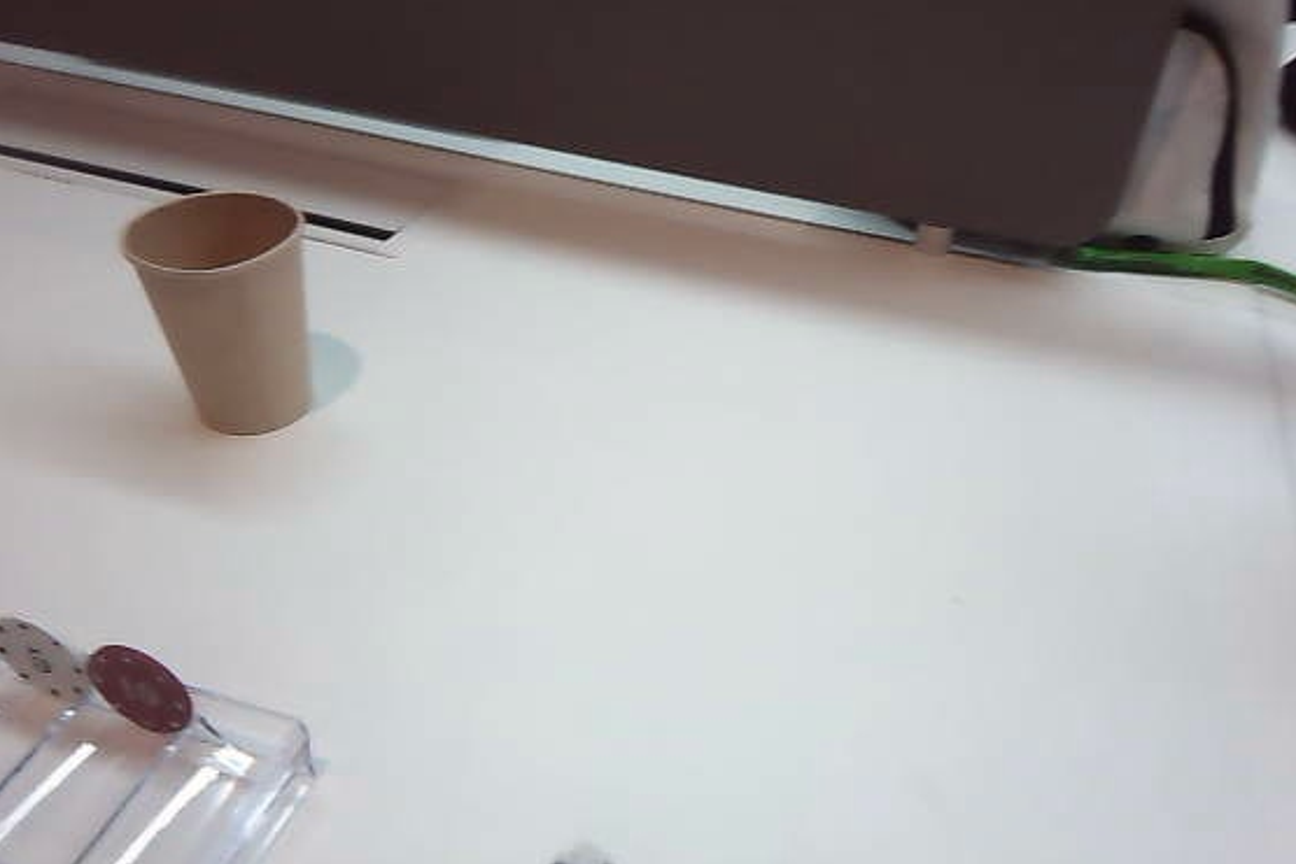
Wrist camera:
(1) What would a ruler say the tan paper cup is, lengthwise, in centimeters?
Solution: 11.0
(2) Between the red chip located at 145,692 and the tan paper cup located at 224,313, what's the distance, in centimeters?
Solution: 16.9
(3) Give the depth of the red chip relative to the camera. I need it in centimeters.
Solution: 37.1
